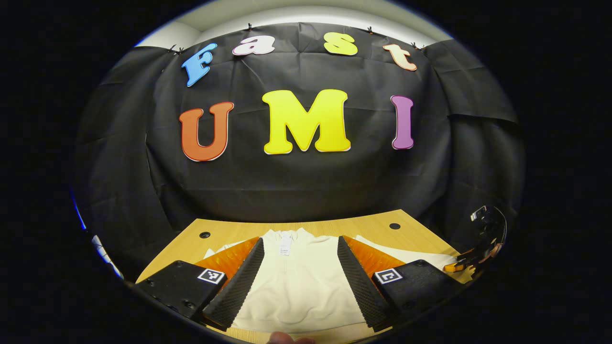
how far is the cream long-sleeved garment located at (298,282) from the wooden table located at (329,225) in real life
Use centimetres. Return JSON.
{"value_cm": 35.0}
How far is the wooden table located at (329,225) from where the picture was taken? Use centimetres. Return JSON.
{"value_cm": 61.5}
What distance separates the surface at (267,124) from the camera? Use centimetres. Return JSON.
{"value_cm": 57.2}
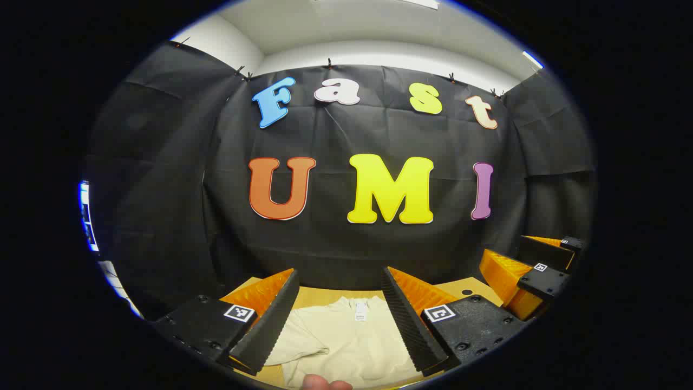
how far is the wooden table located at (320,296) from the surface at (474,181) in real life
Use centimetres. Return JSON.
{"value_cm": 86.5}
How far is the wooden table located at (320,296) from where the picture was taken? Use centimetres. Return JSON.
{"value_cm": 55.2}
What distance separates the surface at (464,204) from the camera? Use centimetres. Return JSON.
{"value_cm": 63.8}
